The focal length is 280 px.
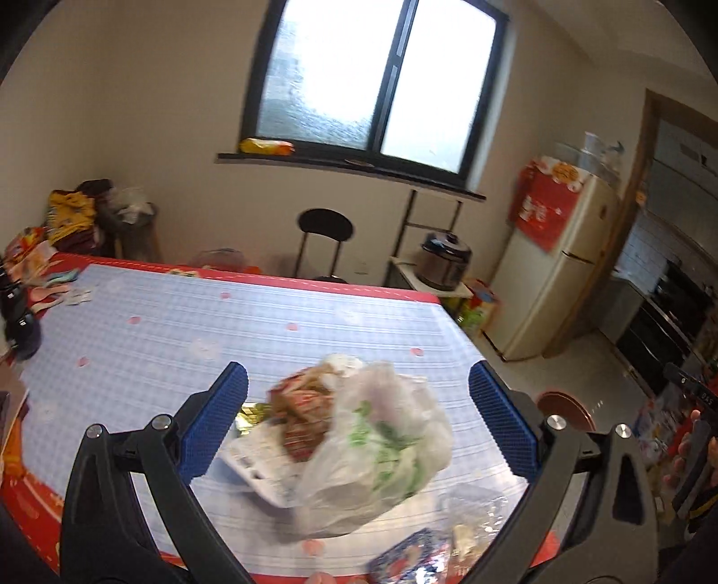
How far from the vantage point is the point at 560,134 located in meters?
1.392

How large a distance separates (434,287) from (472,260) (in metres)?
0.635

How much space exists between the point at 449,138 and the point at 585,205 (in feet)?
3.012

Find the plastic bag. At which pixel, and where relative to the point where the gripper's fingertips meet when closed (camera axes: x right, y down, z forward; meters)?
(382, 449), offset (0.026, 0.149, 0.147)

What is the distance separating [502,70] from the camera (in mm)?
1164

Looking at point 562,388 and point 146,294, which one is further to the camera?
point 562,388

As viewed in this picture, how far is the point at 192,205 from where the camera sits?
1.152 m

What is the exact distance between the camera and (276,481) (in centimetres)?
25.5

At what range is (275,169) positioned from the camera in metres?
1.196

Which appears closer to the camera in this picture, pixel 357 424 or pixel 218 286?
pixel 357 424

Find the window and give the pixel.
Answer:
(377, 76)

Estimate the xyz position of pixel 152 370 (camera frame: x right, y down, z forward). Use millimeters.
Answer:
(-360, 143, 366)

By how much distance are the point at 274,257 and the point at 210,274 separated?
0.842m

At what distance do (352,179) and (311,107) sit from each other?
1.484 feet

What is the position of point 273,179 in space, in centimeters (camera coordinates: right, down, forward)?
(-41.4, -52.8, 122.0)

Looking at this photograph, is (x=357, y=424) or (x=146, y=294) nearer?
(x=357, y=424)

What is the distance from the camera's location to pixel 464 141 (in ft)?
4.965

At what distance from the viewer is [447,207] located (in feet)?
5.186

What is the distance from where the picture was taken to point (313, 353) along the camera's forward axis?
19.98 inches
